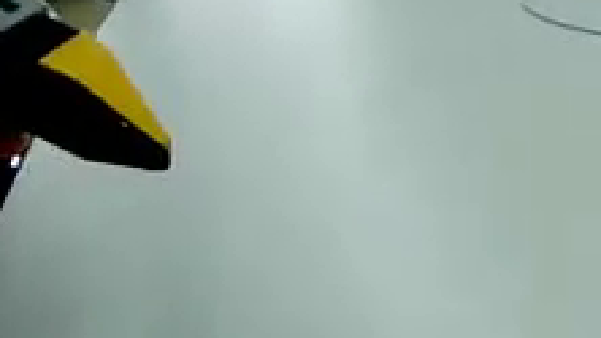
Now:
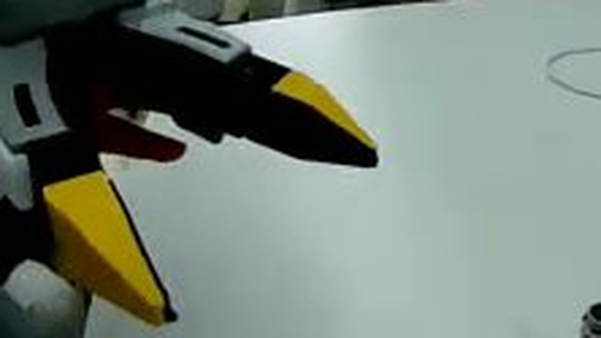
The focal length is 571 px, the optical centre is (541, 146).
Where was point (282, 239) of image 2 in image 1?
[164, 229]
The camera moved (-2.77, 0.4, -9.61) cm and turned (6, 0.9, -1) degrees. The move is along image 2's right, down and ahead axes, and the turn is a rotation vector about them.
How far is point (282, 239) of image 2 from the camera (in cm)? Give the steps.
In image 1: (164, 229)
Lens distortion: too large to triangulate
Depth by eye ≈ 31.2 cm
